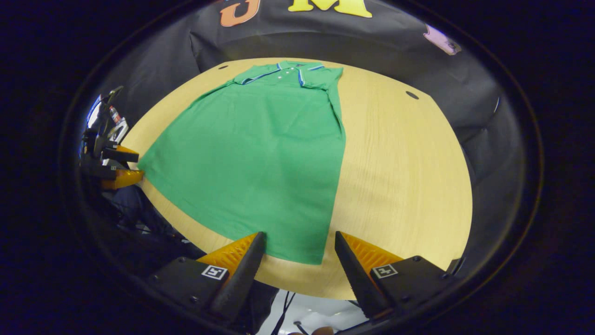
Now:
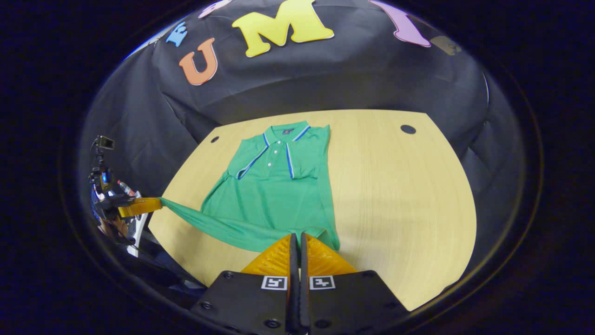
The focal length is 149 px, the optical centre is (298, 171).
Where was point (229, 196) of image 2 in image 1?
[227, 95]
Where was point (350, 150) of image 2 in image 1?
[359, 86]
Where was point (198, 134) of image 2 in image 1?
[204, 67]
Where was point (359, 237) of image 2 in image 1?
[368, 138]
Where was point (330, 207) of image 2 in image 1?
[338, 108]
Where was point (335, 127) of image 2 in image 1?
[347, 73]
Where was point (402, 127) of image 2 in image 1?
[407, 92]
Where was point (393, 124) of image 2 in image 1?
[400, 88]
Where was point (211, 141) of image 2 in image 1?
[218, 68]
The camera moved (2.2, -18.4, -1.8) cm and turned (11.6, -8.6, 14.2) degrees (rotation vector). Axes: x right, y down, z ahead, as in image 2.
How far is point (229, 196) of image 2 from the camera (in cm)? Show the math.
In image 1: (227, 95)
Lens distortion: too large to triangulate
Estimated depth ~ 37.3 cm
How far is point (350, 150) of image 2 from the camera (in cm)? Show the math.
In image 1: (359, 86)
Lens distortion: too large to triangulate
Estimated depth ~ 38.0 cm
